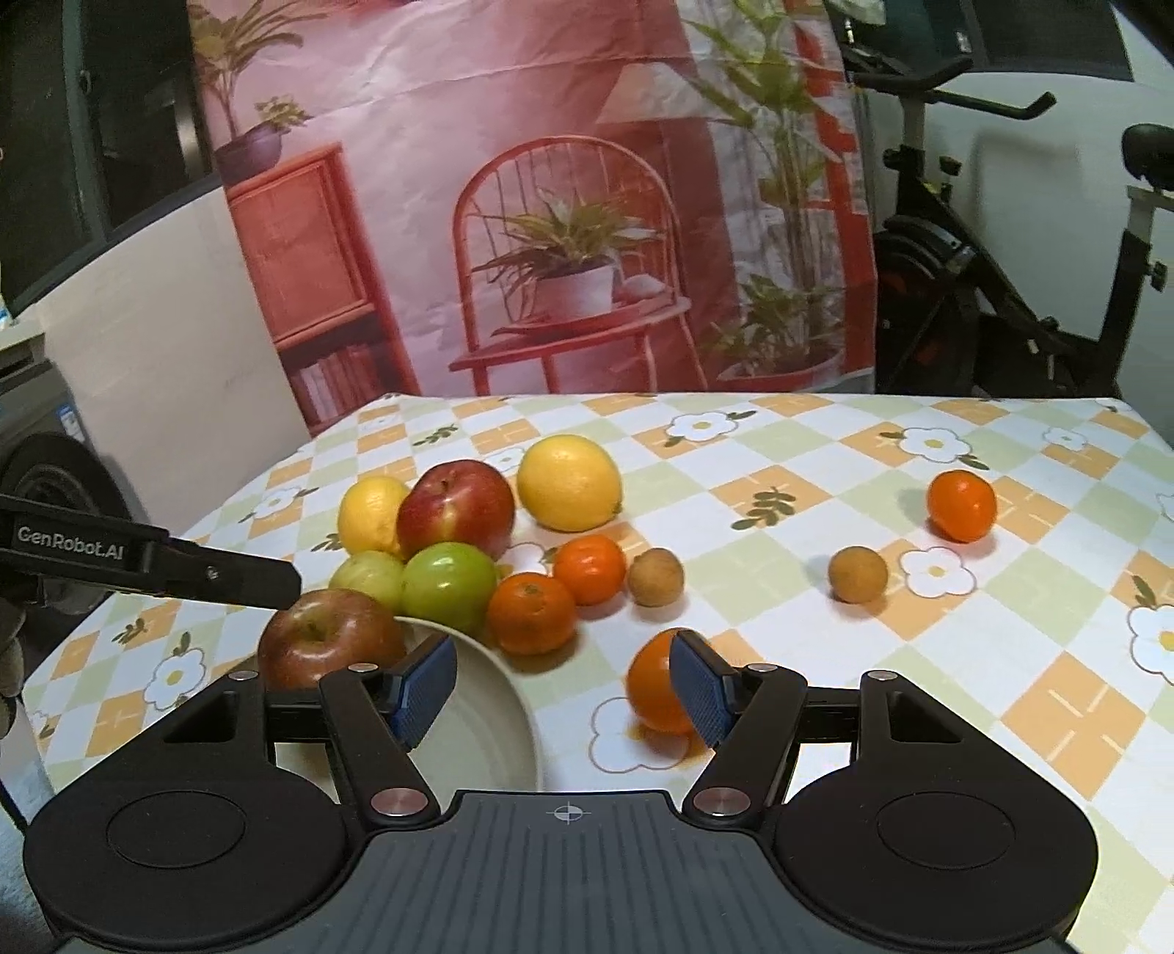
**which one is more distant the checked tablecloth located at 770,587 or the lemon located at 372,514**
The lemon

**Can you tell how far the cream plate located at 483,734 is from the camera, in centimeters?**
21 cm

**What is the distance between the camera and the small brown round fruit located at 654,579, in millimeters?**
244 mm

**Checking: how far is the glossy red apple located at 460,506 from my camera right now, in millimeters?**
279 mm

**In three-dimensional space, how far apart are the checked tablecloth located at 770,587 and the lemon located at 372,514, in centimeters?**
22 cm

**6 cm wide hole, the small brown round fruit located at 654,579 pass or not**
Yes

